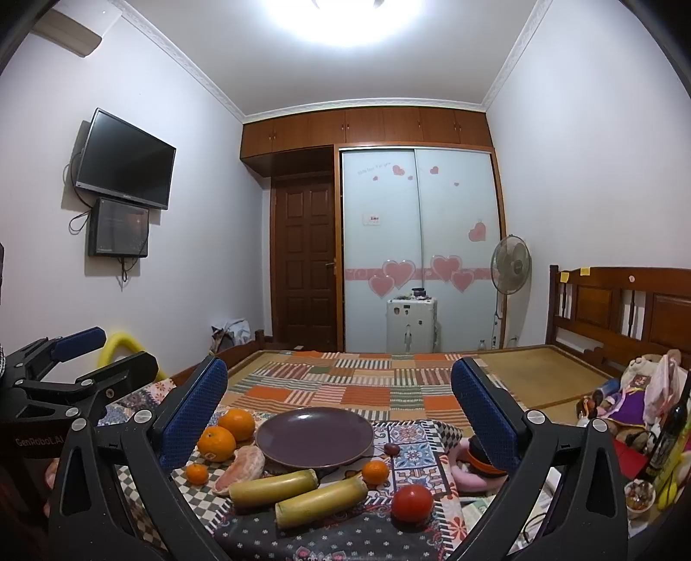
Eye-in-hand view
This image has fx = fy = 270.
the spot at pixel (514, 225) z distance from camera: 189.4 cm.
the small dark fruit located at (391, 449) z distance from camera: 35.8 cm.
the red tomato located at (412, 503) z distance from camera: 21.0 cm.
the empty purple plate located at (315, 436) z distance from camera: 41.0 cm.
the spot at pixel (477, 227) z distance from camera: 212.5 cm.
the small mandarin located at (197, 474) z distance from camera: 25.7 cm.
